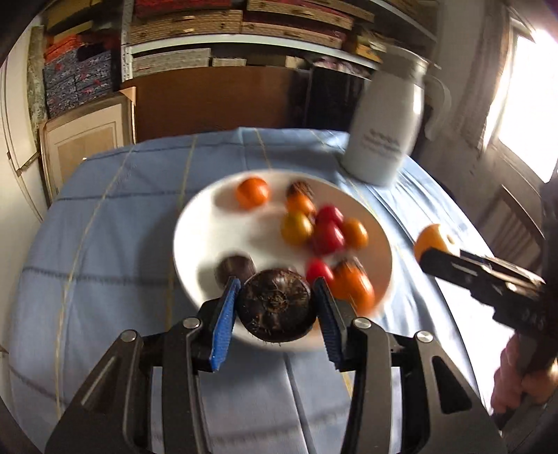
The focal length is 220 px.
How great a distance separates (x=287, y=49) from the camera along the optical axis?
855mm

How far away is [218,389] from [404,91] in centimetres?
50.4

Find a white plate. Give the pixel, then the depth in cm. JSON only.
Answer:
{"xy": [206, 223], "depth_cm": 25.3}

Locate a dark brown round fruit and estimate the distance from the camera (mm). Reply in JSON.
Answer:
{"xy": [275, 308], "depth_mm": 101}

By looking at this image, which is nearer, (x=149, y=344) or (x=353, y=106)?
(x=149, y=344)

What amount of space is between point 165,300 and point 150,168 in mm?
283

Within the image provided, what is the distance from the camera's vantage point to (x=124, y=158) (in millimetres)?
370

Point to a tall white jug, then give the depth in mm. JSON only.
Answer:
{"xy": [383, 122], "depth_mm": 332}

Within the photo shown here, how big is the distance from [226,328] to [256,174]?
260mm

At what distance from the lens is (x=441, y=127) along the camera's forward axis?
1086 millimetres

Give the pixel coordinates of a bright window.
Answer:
[530, 115]

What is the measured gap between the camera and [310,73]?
0.854m

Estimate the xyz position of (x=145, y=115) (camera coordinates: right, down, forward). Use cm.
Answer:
(-64.6, -54.5, 79.3)

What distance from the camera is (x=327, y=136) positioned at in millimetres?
553

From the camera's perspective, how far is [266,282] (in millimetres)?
109

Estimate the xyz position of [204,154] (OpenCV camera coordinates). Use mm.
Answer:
(-152, -150, 407)

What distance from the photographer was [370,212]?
286 millimetres

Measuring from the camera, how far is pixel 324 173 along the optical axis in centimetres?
41.1

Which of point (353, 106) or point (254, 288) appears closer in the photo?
point (254, 288)

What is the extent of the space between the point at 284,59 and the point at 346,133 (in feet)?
2.201

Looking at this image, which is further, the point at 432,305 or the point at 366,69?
the point at 366,69
